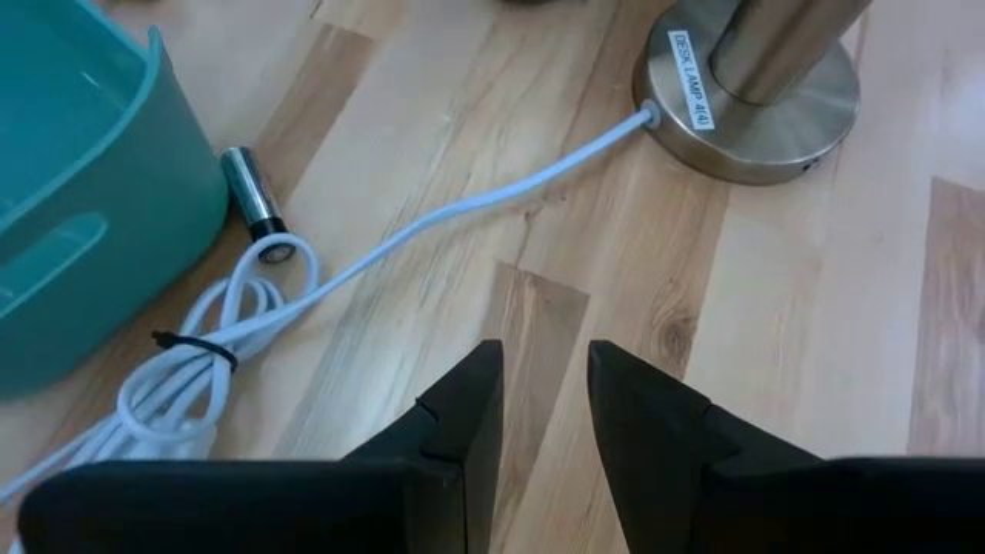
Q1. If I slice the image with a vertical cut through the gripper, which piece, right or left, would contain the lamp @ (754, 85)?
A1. Right.

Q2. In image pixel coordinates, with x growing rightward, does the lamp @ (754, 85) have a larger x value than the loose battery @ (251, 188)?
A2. Yes.

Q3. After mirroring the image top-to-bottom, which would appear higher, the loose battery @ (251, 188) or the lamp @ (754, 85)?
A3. The loose battery.

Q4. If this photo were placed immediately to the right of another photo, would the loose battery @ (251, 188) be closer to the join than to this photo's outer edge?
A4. Yes.

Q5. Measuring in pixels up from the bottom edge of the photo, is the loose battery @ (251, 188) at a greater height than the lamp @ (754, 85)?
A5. No.

